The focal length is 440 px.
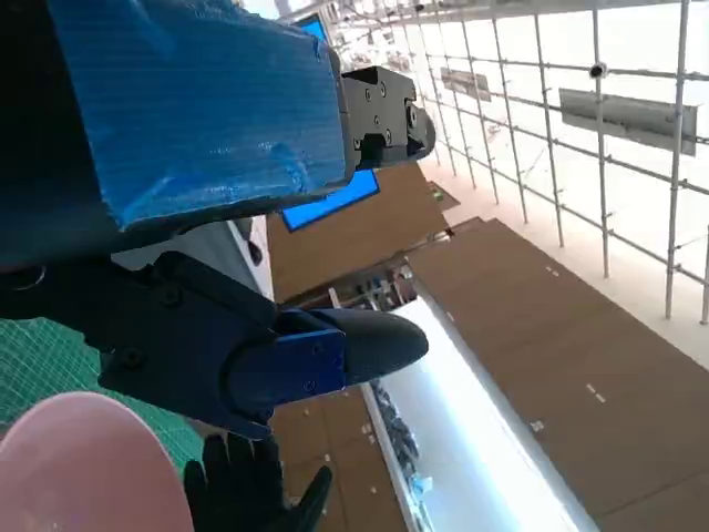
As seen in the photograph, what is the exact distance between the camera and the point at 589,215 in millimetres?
3568

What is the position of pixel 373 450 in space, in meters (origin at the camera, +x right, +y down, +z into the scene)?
(0.110, 0.969, 2.310)

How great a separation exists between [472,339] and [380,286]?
5.661 feet

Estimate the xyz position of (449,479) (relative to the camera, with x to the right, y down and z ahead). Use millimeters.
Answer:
(502, 1101, 2259)

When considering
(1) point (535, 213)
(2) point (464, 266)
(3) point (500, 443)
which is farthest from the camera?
(1) point (535, 213)

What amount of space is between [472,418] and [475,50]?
3519mm

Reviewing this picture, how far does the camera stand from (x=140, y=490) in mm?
352

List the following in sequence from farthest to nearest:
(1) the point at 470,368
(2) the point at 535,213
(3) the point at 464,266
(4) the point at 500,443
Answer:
(2) the point at 535,213 > (3) the point at 464,266 > (1) the point at 470,368 > (4) the point at 500,443

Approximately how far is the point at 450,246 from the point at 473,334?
46.61 inches

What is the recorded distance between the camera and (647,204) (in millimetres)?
3006

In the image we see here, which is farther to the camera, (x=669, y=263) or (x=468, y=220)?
(x=468, y=220)

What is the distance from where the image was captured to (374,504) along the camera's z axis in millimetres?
2059

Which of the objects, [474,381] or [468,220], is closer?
[474,381]

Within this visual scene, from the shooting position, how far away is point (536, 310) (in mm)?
2796

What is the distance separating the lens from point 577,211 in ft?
12.068

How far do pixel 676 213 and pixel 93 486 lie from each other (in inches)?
134.58

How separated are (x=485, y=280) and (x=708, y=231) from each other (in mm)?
1376

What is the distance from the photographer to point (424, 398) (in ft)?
9.060

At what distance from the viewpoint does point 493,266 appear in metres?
3.352

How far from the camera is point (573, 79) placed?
3225 mm

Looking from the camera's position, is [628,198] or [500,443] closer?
[500,443]

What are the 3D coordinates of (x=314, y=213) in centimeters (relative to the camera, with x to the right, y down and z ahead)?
(-13.0, -18.4, 145.2)

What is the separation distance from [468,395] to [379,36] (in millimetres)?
4372
